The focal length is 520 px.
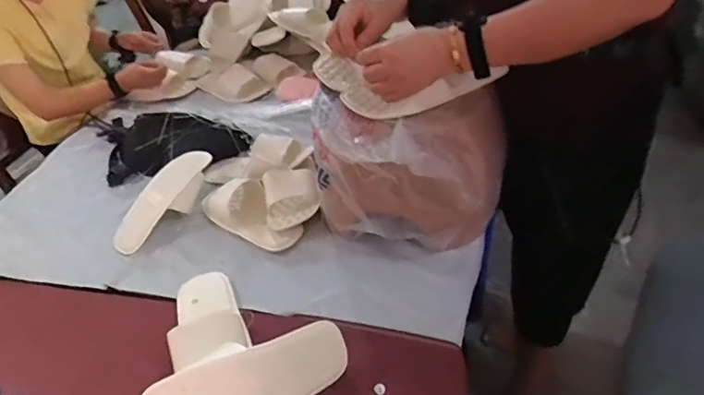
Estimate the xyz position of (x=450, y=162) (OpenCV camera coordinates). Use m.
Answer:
(0.124, -0.044, 0.651)

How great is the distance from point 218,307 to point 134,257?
0.21 meters

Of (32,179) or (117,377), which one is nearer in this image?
(117,377)

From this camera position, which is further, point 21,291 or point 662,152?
point 662,152

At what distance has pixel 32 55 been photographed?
1222 millimetres

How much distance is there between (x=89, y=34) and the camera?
137.4cm

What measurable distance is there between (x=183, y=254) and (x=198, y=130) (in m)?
0.27

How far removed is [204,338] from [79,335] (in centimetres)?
23.2

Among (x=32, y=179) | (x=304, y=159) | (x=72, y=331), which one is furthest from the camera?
(x=32, y=179)

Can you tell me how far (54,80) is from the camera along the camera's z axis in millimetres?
1271

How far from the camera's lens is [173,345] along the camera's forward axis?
67.9cm

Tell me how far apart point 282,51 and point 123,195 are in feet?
1.74

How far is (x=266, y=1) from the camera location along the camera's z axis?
1.34 metres

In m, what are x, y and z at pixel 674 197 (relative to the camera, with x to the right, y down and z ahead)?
(0.826, -0.001, 1.324)

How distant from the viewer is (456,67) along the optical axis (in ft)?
2.15

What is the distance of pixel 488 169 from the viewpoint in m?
0.71

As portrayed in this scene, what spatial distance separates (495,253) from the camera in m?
1.37

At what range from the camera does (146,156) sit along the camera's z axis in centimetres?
103.6

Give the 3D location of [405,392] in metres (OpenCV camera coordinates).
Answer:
(0.065, 0.240, 0.635)

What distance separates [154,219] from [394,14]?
0.52m

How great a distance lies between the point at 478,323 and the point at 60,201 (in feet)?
3.38

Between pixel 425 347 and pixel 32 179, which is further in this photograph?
pixel 32 179

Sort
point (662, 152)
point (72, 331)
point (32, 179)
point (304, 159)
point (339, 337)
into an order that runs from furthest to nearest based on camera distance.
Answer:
point (662, 152)
point (32, 179)
point (304, 159)
point (72, 331)
point (339, 337)
